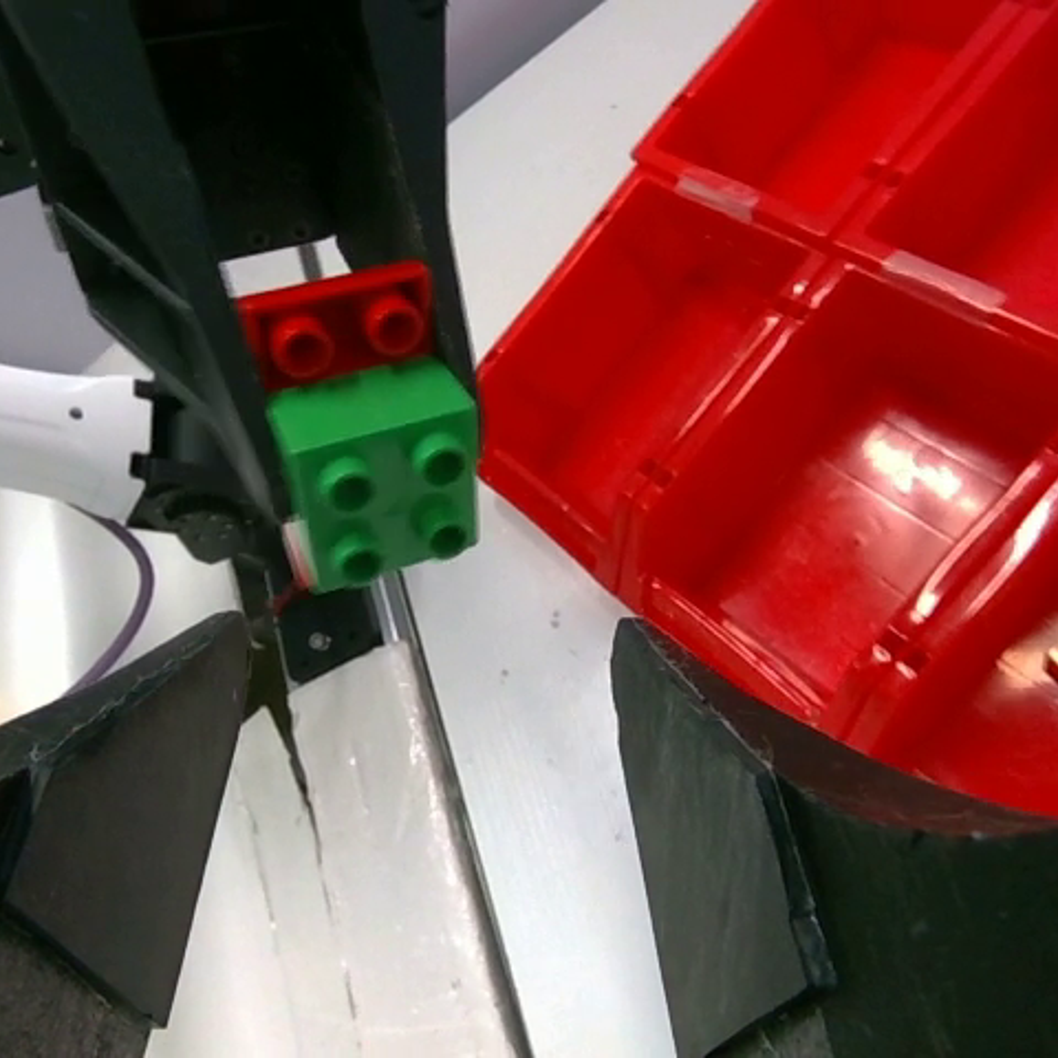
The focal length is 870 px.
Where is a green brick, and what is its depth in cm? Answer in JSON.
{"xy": [380, 446], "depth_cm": 14.0}
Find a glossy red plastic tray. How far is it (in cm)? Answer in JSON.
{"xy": [816, 397], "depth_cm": 39.4}
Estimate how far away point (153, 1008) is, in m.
0.106
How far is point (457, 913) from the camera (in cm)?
44.0
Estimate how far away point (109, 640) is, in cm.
67.1
